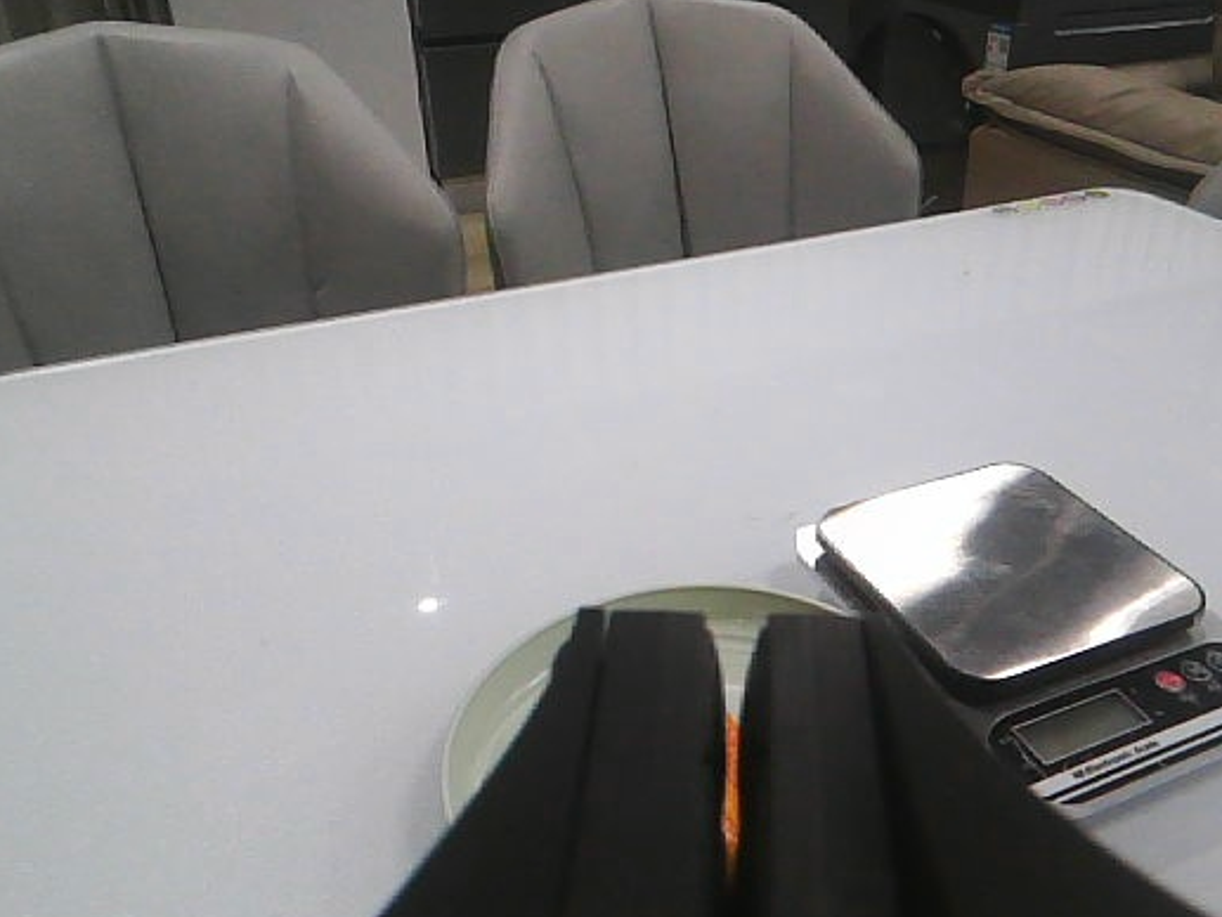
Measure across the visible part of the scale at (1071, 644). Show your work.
Physical span ≈ 19.3 cm
Edge pixels: (901, 489), (1199, 766)
Apparent span = √((1199 - 901)² + (766 - 489)²) = 407 px
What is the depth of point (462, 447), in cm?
70.8
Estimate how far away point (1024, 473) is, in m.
0.61
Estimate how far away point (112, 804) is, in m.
0.46
